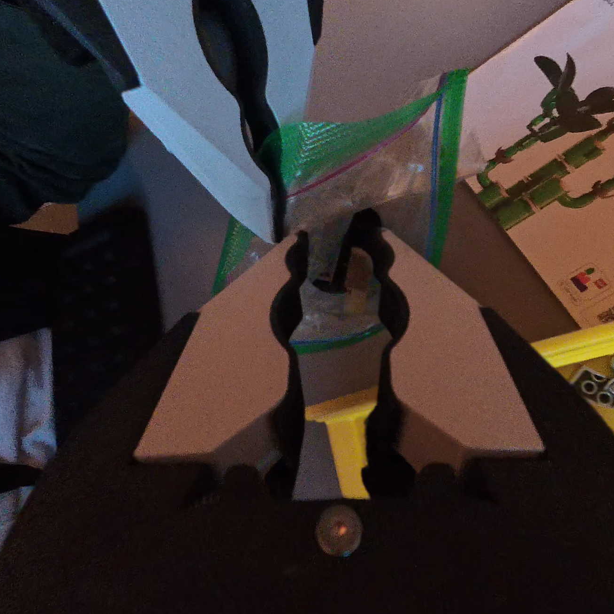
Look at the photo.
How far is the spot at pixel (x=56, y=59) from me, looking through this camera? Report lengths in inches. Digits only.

8.5

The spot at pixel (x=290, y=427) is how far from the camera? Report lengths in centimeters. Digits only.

7.8

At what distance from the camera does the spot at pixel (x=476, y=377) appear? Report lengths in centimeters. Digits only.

7.5

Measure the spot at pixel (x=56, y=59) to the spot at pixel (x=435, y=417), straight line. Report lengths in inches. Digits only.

10.7

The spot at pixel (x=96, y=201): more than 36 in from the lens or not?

no

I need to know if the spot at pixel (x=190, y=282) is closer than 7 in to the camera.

no

